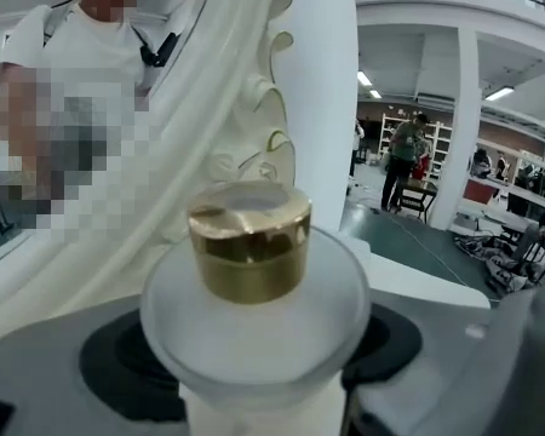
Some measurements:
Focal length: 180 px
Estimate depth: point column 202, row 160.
approx. 12.7 cm
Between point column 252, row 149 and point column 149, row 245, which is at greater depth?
point column 252, row 149
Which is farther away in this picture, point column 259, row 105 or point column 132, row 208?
point column 259, row 105
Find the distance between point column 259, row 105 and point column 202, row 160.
approx. 8.6 cm
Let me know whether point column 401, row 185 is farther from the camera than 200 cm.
yes
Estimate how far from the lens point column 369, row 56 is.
approx. 238.4 cm
